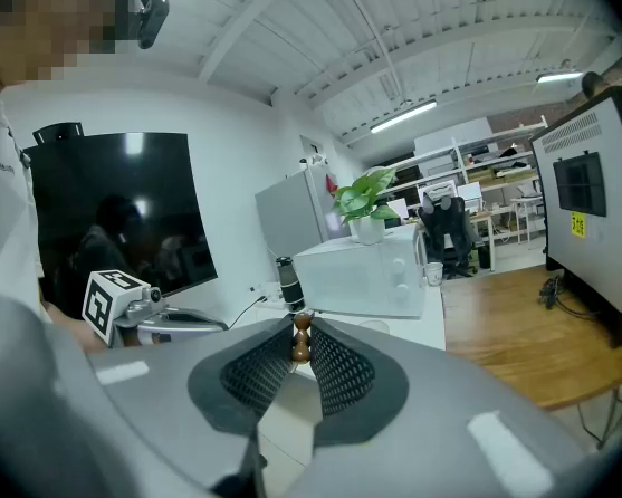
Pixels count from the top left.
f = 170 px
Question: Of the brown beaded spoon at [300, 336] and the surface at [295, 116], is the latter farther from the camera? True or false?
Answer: True

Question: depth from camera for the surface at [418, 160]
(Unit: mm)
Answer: 2697 mm

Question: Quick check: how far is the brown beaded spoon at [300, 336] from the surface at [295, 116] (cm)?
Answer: 228.1 cm

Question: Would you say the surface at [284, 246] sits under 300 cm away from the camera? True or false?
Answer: True

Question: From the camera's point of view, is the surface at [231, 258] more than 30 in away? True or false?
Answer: True

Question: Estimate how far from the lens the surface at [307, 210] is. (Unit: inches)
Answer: 43.0 in

